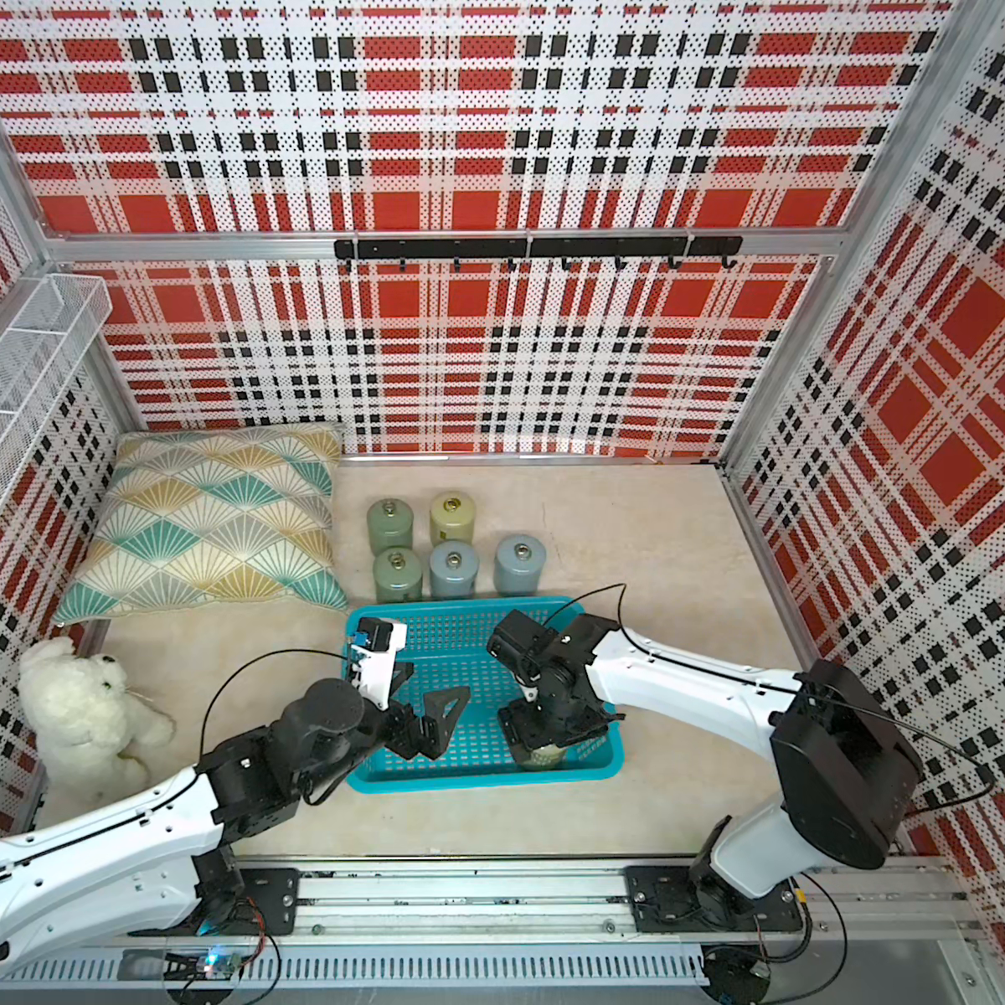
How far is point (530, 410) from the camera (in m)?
1.224
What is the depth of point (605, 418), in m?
1.231
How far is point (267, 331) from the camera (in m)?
1.062
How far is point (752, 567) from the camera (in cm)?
108.2
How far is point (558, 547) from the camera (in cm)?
110.3
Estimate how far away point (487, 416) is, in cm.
124.1
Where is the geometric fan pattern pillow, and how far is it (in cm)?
(231, 516), 93.6 cm
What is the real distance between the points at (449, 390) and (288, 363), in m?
0.305
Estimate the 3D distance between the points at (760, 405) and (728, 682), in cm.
81.3
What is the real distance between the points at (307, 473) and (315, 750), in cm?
58.8
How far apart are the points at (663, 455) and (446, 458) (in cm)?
44.9
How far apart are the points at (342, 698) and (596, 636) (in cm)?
26.1
